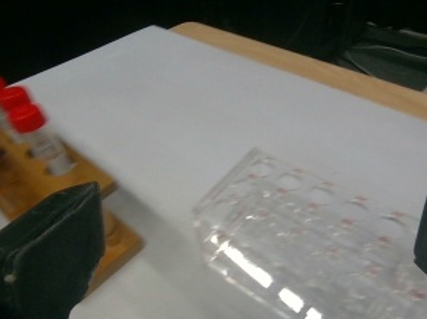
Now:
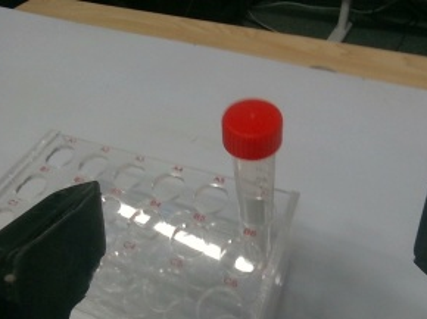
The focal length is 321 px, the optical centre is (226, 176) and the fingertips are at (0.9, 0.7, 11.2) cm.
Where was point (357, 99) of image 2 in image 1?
out of view
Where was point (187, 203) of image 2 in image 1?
[371, 227]
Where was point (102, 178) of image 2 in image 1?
[297, 193]
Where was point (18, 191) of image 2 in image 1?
[233, 189]
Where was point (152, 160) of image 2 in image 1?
[339, 188]
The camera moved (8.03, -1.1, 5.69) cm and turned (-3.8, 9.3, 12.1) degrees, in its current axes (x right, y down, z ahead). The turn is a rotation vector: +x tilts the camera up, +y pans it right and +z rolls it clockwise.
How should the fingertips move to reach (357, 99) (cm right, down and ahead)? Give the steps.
In image 1: out of view, so can't triangulate
Depth: about 30.6 cm
Right of the camera = (x - centre x) * depth / focal length = (357 - 226) * 30.6 / 321 = 12.5 cm
Down from the camera = (y - centre y) * depth / focal length = (99 - 176) * 30.6 / 321 = -7.3 cm
From the fingertips = (right, down, depth) - fingertips = (12.5, -7.3, 30.6) - (0.9, 0.7, 11.2) = (11.6, -8.0, 19.4) cm
Between the fingers? no
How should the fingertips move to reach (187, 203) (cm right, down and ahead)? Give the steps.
In image 1: (371, 227)
Lens distortion: small
Corrected for the turn = (371, 227) rotated by (3.8, -9.3, -12.1) degrees = (316, 179)
Parallax in x = 316 - 187 = 129 px
Pixels from centre = 316 - 226 = 90 px
Depth = (focal length * move right - pixels from centre * move ahead) / parallax = (321 * 8.03 - 90 * 5.69) / 129 = (2577.63 - 512.1) / 129 = 2065.53 / 129 = 16.0 cm
Right of the camera = (x - centre x) * depth / focal length = (187 - 226) * 16.0 / 321 = -1.9 cm
Down from the camera = (y - centre y) * depth / focal length = (203 - 176) * 16.0 / 321 = 1.3 cm
From the fingertips = (right, down, depth) - fingertips = (-1.9, 1.3, 16.0) - (0.9, 0.7, 11.2) = (-2.8, 0.6, 4.8) cm
Between the fingers? no
